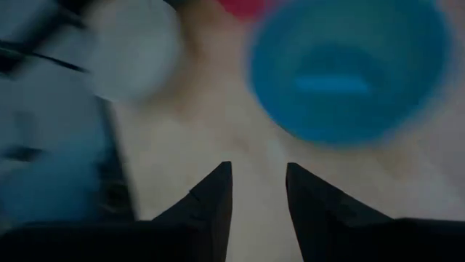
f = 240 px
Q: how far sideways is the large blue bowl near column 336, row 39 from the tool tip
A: right by 9.9 cm
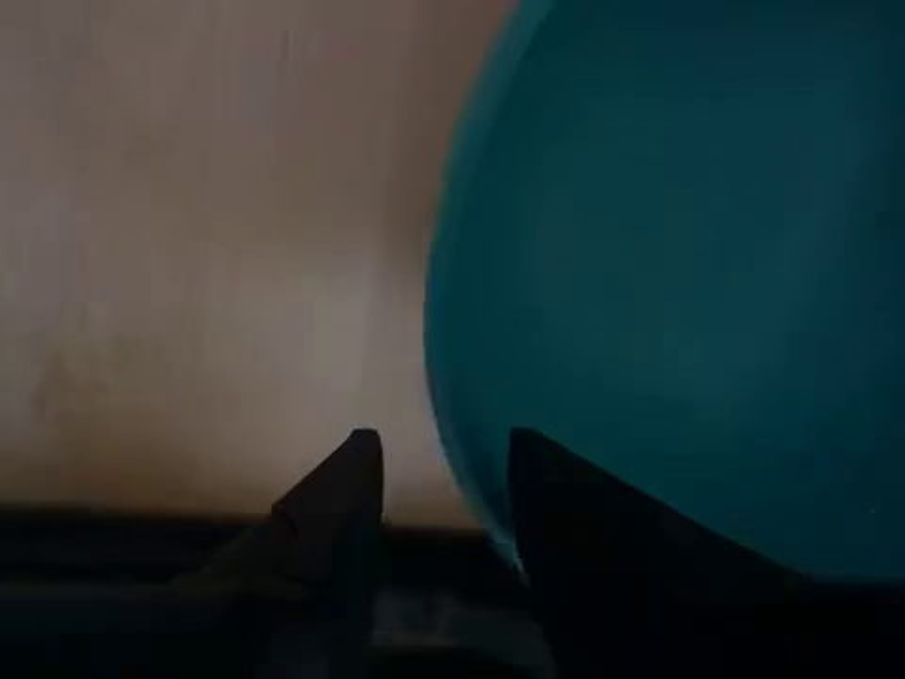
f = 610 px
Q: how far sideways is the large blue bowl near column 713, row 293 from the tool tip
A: right by 6.7 cm
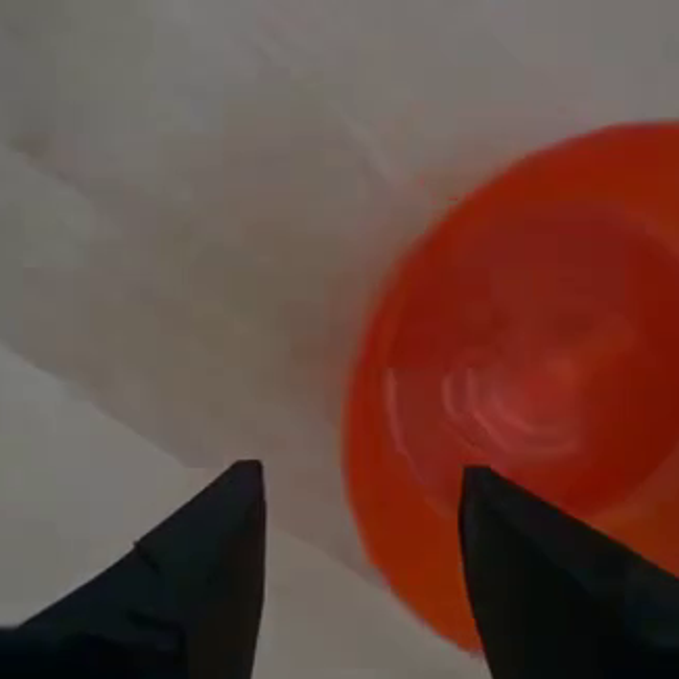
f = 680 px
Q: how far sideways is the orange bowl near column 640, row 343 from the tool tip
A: right by 8.2 cm
